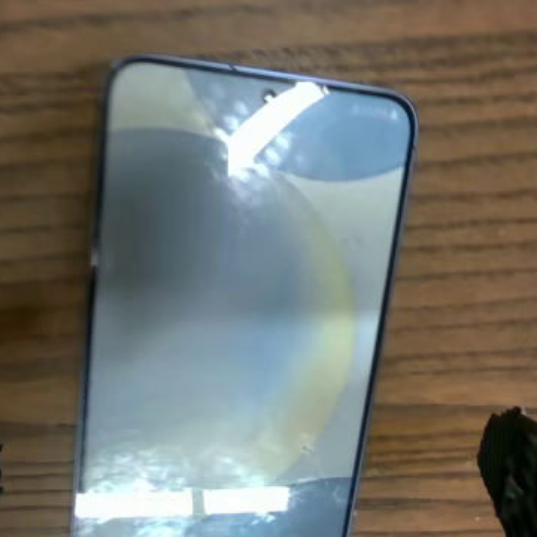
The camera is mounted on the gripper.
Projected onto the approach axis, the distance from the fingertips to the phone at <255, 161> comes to 43 millimeters.
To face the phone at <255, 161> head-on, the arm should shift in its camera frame up.
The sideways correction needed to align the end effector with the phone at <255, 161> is 7 millimeters to the right.
